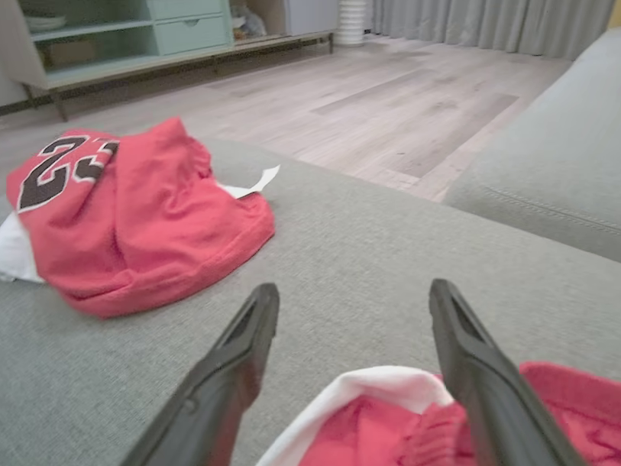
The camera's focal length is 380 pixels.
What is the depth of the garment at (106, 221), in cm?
25.3
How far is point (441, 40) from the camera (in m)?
3.264
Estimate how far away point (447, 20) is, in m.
3.151
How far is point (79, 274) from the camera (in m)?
0.229
